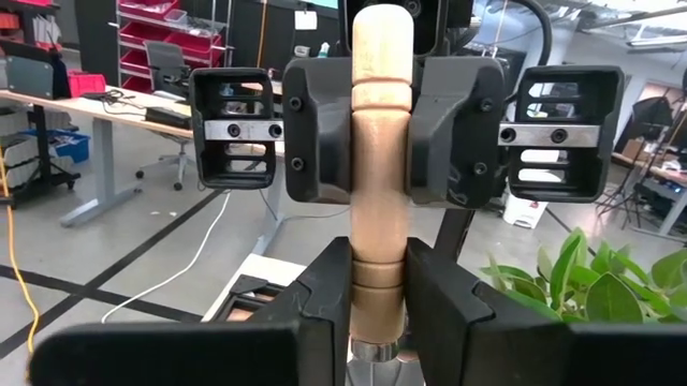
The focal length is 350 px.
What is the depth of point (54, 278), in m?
1.75
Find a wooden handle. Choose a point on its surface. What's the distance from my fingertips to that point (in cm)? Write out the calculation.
Where the fingertips would meet: pixel (378, 256), depth ≈ 11.0 cm
Wooden handle: pixel (382, 23), depth ≈ 8.9 cm
Forward = object depth - fingertip depth = 8.9 - 11.0 = -2.1 cm
Right of the fingertips ≈ -0.1 cm
Down from the fingertips ≈ -6.4 cm
Total distance = √(forward² + right² + down²) = √((-2.1)² + (-0.1)² + (-6.4)²) = 6.7 cm
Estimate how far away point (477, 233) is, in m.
3.40
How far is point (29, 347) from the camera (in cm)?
138.0
